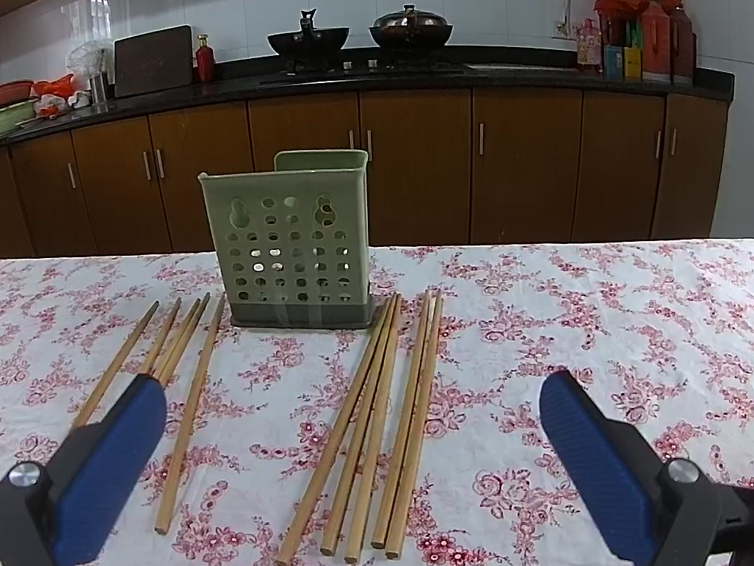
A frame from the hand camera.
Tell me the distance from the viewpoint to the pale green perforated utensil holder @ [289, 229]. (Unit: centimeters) Approximately 35.9 centimeters.
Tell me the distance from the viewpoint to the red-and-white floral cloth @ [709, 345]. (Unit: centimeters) Approximately 31.5 centimeters.
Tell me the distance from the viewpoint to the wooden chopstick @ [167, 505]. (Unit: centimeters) Approximately 22.4 centimeters.
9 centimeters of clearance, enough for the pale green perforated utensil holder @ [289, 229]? No.
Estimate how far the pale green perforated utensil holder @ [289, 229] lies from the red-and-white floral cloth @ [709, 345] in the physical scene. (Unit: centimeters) Straight line: 39.6 centimeters.
